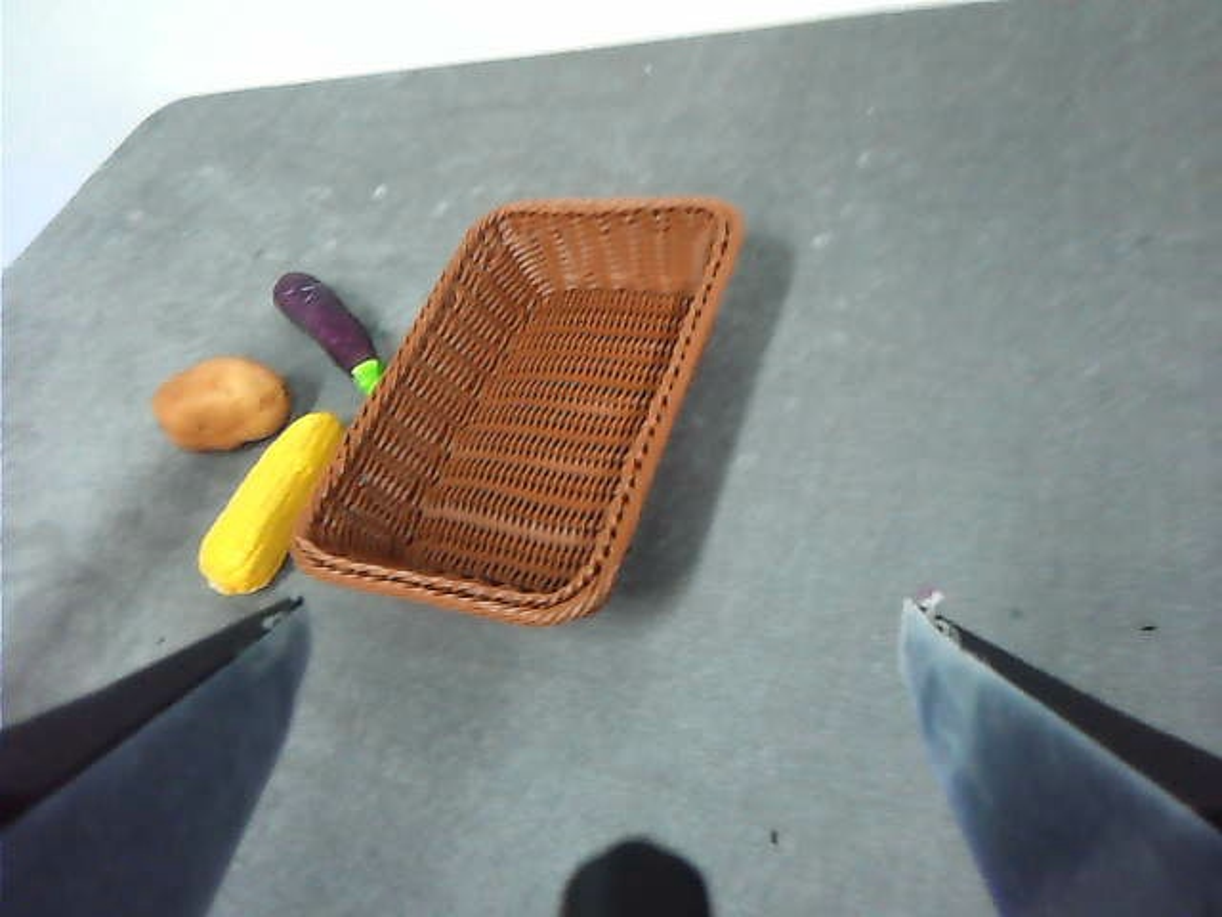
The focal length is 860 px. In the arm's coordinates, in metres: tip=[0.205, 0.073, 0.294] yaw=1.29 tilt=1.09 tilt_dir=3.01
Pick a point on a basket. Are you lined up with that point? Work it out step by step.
Basket: at (535, 400)
Where the gripper would land if lowered vertically: below the picture
Gap right in the picture ≈ -0.133 m
Gap up in the picture ≈ 0.319 m
Picture right, in the arm's axes = (cos(yaw), sin(yaw)) = (cos(1.29), sin(1.29)) = (0.277, 0.961)
Picture up, in the arm's axes = (-sin(yaw), cos(yaw)) = (-0.961, 0.277)
Move = gap right * picture right + gap up * picture up = -0.133 * (0.277, 0.961) + 0.319 * (-0.961, 0.277) = (-0.343, -0.039) m
Goal = tip + move = (0.205, 0.073) + (-0.343, -0.039) = (-0.138, 0.034) m
Length of the move = sqrt((-0.343)^2 + (-0.039)^2) = 0.345 m
Lined up (within 0.02 m)? 0.345 >= 0.02, so no
